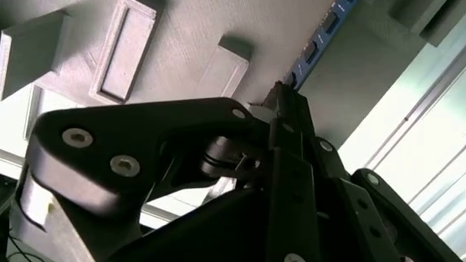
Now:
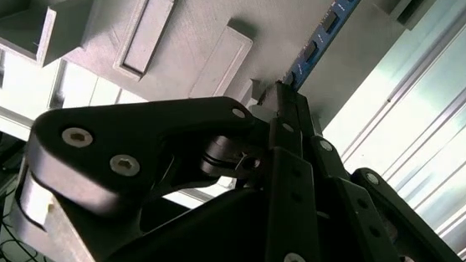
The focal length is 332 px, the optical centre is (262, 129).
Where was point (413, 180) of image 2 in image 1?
[436, 205]
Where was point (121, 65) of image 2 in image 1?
[99, 92]
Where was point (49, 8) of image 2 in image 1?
[3, 33]
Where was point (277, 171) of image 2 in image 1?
on the gripper
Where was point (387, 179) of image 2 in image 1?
[406, 205]
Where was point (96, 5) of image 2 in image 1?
[67, 24]
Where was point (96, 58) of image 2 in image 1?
[72, 83]
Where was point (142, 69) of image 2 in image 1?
[123, 96]
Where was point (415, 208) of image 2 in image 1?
[437, 234]
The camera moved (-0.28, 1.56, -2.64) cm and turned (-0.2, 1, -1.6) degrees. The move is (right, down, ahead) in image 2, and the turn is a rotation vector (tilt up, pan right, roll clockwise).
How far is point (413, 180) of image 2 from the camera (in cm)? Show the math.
In image 1: (436, 205)
Lens distortion: small
Without the rotation = (436, 205) rotated by (0.2, -1, 1.6) degrees = (426, 208)
Parallax in y = 208 - 180 = 28 px
Pixels from centre = 208 - 129 = 79 px
Depth = (focal length · move down - pixels from centre · move ahead) / parallax = (332 · 1.56 - 79 · (-2.64)) / 28 = (517.92 - (-208.56)) / 28 = 726.48 / 28 = 25.9 cm
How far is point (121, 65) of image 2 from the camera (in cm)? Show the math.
In image 1: (99, 92)
Lens distortion: small
Without the rotation = (99, 92) rotated by (0.2, -1, 1.6) degrees = (93, 86)
Parallax in x = 93 - 121 = -28 px
Pixels from centre = 93 - 262 = -169 px
Depth = (focal length · move right - pixels from centre · move ahead) / parallax = (332 · (-0.28) - (-169) · (-2.64)) / (-28) = (-92.96 - 446.16) / (-28) = -539.12 / (-28) = 19.3 cm
